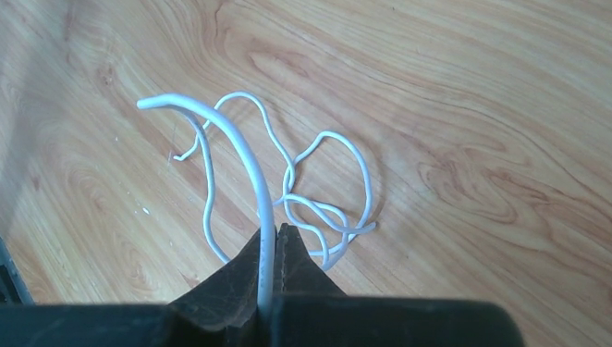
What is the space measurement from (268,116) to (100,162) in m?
0.191

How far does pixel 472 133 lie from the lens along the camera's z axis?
0.175 m

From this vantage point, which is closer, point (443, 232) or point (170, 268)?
point (443, 232)

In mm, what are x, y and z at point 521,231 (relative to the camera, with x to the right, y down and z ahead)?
(88, 24, 164)

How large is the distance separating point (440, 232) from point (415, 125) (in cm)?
5.1

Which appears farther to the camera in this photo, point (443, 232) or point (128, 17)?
point (128, 17)

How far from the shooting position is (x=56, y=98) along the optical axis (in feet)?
1.264

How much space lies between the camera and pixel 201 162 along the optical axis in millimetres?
270

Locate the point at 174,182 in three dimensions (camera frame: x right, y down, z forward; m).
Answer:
(-0.096, 0.007, 0.286)

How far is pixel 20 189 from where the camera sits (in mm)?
436

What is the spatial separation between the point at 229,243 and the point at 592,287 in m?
0.189

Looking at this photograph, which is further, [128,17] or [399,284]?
[128,17]

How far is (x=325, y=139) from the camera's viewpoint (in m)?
0.216

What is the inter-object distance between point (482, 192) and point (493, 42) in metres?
0.063

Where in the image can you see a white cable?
(246,147)

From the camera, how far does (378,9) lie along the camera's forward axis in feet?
0.654

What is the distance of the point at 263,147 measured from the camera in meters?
0.239

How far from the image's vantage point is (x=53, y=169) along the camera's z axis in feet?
1.285
